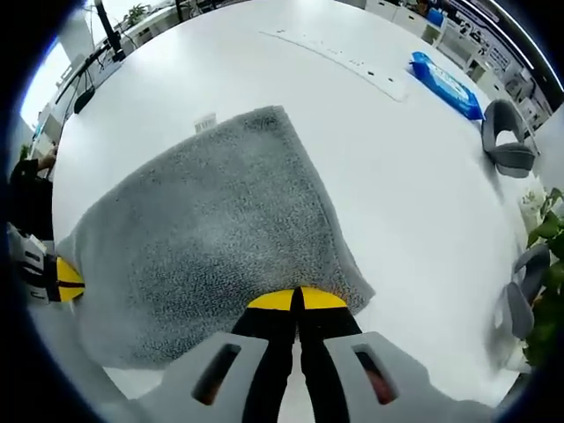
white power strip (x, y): 352,62
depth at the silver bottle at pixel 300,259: Not in the image
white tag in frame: Yes
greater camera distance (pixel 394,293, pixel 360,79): Pixel 360,79
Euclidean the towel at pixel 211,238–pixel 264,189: 51 millimetres
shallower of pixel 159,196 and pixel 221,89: Pixel 159,196
